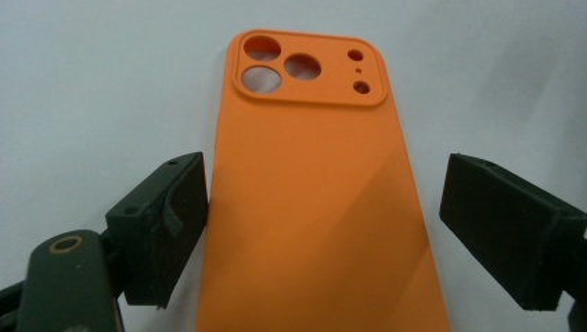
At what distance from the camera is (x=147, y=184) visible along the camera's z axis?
7.1 cm

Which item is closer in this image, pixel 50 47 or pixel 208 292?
pixel 208 292

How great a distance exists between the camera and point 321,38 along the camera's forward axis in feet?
0.47

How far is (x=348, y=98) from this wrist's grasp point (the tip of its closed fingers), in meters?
0.04

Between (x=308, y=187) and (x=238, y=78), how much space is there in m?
0.05

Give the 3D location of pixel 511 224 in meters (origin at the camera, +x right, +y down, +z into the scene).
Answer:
(0.050, 0.013, 0.069)

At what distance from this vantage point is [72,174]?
0.11 meters

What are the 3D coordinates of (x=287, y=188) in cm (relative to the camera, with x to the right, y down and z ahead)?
(-0.2, 0.7, 9.3)

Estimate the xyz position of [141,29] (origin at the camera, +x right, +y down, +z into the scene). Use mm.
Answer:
(-78, -70, 153)

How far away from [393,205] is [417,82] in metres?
0.09

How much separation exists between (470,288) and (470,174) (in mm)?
51

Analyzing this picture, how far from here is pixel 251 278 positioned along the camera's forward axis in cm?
7.9

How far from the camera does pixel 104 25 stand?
0.495 feet

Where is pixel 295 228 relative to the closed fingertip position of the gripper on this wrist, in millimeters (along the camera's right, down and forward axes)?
(-9, 11, -27)

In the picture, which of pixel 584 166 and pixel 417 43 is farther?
pixel 417 43

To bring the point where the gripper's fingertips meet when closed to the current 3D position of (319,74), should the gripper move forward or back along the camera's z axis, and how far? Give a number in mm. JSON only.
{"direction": "forward", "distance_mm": 25}

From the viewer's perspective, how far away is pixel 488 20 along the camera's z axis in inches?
7.59

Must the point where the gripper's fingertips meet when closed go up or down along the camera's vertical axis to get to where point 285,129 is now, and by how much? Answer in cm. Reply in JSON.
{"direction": "up", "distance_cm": 2.0}

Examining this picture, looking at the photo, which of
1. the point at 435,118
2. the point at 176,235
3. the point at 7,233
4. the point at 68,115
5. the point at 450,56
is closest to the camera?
the point at 176,235

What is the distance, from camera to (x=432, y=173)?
5.12 inches

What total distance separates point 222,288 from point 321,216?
0.03 m

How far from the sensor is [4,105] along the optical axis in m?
0.12

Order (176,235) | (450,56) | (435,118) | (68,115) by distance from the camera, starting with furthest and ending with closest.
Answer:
(450,56) → (435,118) → (68,115) → (176,235)

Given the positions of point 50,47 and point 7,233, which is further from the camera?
point 50,47

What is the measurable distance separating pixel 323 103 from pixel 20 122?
12.1 centimetres

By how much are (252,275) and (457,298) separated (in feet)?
0.25

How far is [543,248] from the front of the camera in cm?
6.1
